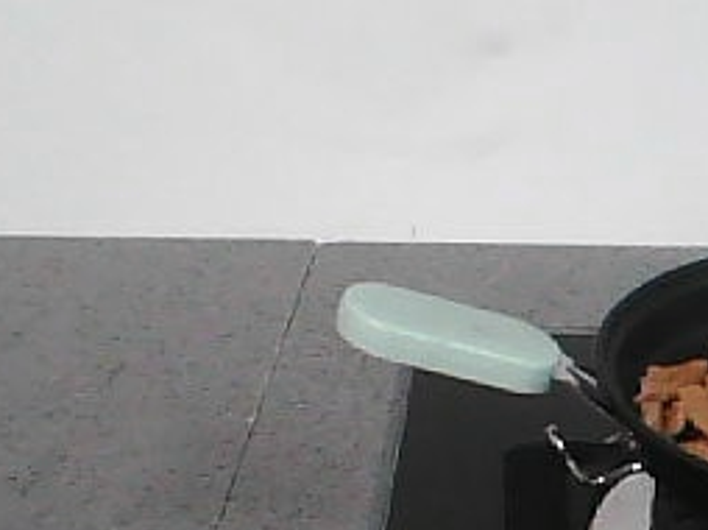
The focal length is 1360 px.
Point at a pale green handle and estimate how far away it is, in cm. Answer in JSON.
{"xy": [405, 324], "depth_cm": 37.7}
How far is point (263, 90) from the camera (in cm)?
66.5
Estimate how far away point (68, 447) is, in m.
0.54
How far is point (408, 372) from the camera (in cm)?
59.0
